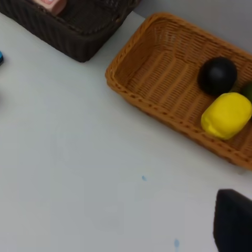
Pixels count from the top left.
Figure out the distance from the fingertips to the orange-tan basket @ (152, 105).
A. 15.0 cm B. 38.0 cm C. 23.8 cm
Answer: B
